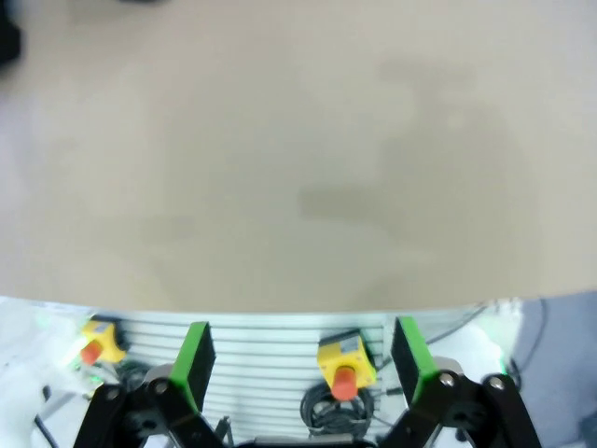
how far apart point (330, 288) and point (328, 22)
In centimeters, please. -> 25.6
How far does the camera sit from point (328, 22), in centimeters? -> 25.1
Can you tell me whether point (375, 332) or point (293, 50) is closer to the camera? -> point (293, 50)
Find the distance between point (468, 348) and the camera. In centimeters, please. -> 44.6
Judge whether point (330, 288) lies more than 70 centimetres away from the camera. Answer yes or no. -> no
What is the depth value of point (371, 270), in centimeters? -> 33.3
how far away is point (245, 53) from the camera in this shot
In centimeters, please. -> 27.0
